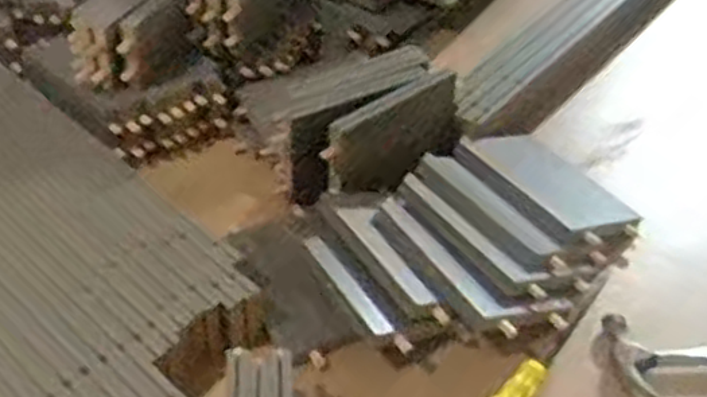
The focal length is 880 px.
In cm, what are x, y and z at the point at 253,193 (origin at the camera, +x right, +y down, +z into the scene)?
(-10.2, -0.6, 89.4)

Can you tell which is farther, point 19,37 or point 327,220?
point 19,37

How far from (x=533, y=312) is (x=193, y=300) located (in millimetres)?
277

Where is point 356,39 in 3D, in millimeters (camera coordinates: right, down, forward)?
(3, -185, 1013)

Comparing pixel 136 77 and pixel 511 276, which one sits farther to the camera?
pixel 136 77

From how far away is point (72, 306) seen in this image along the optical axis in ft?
2.255

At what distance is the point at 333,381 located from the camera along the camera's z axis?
2.332 ft

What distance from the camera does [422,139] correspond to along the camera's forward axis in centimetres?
84.4

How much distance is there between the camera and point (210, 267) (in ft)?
2.363

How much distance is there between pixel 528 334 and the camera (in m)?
0.734

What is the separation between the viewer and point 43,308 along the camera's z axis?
26.92 inches

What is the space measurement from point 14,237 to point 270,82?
12.98 inches

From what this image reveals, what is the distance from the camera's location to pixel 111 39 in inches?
32.85

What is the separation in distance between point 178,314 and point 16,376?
0.124 meters

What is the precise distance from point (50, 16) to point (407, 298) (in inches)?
22.08

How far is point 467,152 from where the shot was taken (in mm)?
859

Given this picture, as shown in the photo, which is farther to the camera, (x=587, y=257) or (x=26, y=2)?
(x=26, y=2)

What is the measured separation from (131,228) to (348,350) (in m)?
0.211

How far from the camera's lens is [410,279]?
73.0 cm

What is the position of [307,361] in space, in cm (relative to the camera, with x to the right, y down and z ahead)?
(-3.7, 13.0, 71.1)

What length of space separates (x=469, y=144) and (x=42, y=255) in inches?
16.15

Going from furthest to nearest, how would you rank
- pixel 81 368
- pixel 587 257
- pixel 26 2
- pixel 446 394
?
pixel 26 2 → pixel 587 257 → pixel 446 394 → pixel 81 368

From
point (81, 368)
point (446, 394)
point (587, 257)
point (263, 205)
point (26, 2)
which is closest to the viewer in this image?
point (81, 368)
